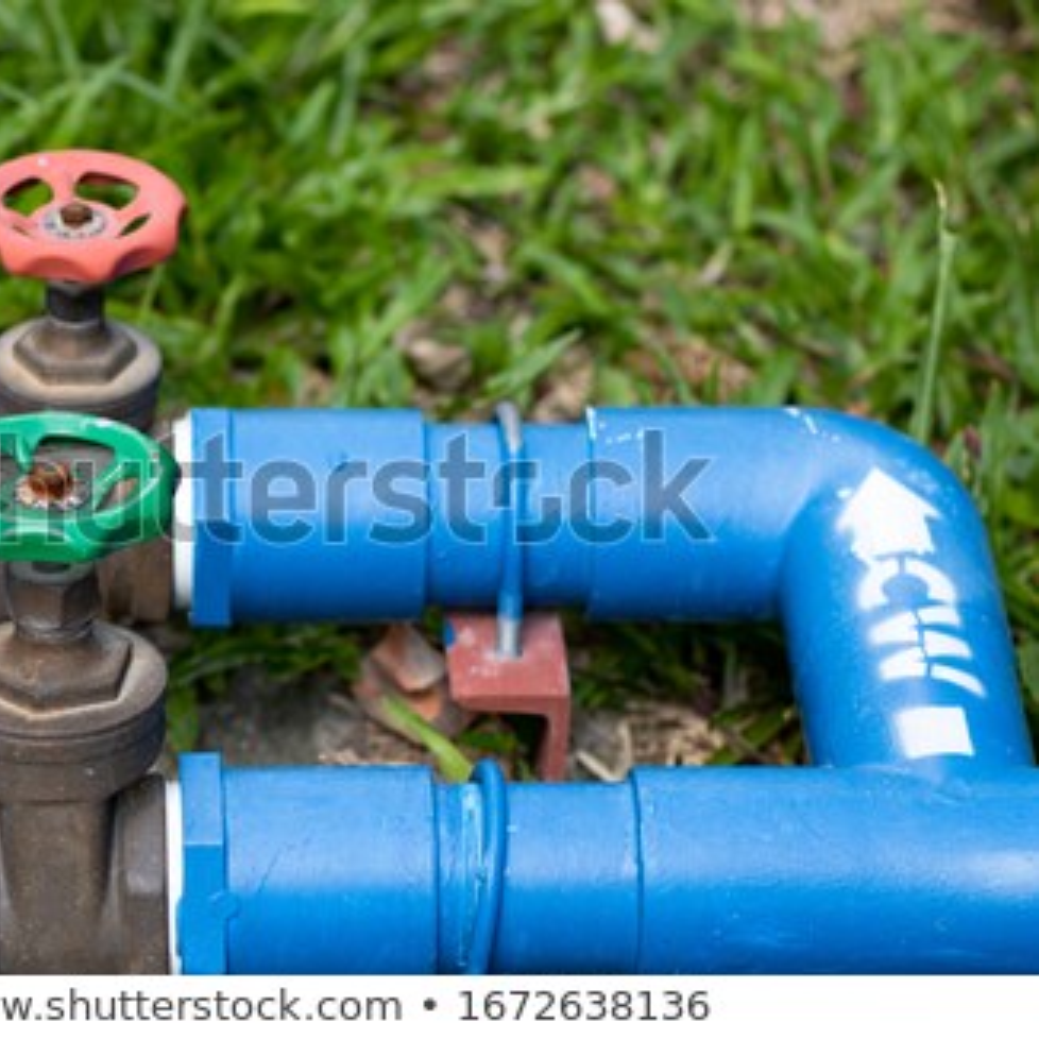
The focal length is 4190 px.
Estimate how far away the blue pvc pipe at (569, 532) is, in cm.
136.9
